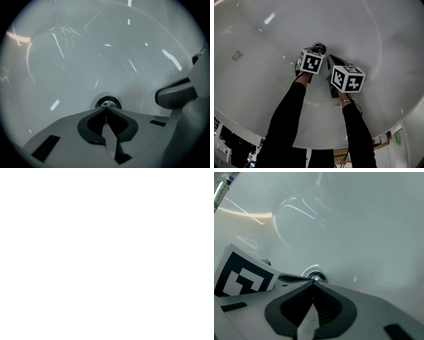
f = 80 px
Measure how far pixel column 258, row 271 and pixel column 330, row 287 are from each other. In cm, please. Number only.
8.3

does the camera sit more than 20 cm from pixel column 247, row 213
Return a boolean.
True

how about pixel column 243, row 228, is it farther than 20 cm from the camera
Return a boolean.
True

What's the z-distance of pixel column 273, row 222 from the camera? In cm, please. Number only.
45.9

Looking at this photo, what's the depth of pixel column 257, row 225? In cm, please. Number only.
48.6

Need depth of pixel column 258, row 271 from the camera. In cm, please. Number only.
6.6

